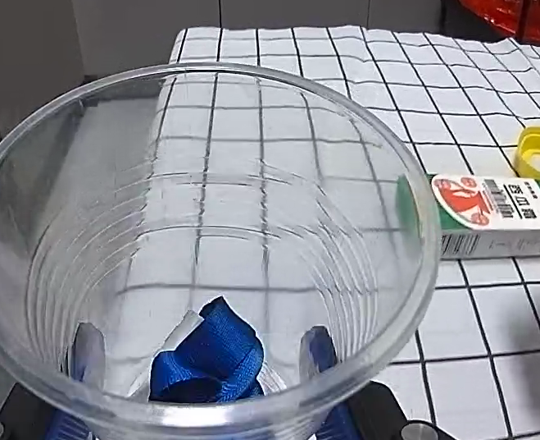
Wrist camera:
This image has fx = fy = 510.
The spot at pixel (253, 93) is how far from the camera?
The depth of the spot at pixel (253, 93) is 9.0 centimetres.
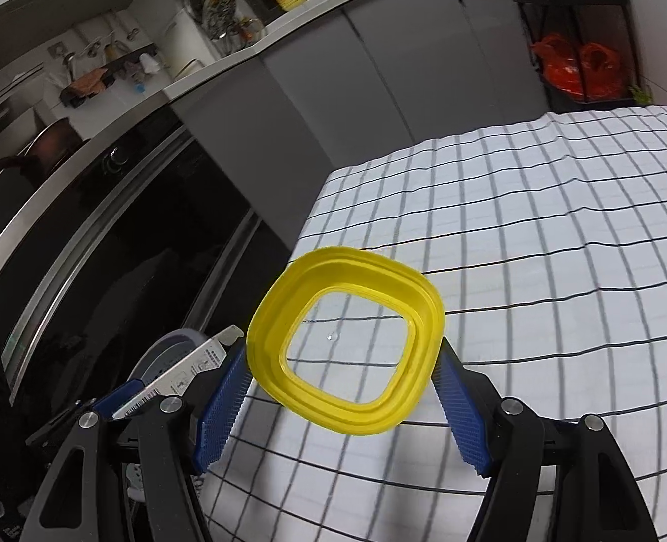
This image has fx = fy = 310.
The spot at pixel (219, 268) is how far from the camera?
The depth of the spot at pixel (219, 268) is 68.9 centimetres.
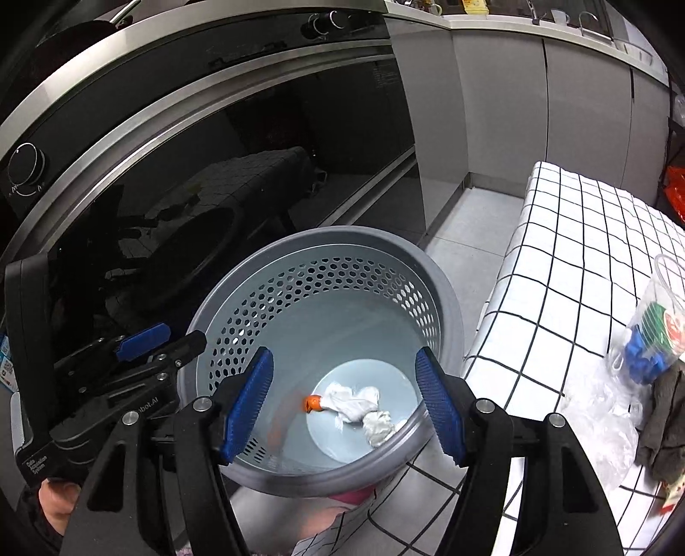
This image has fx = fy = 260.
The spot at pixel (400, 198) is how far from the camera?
The depth of the spot at pixel (400, 198) is 61.8 centimetres.
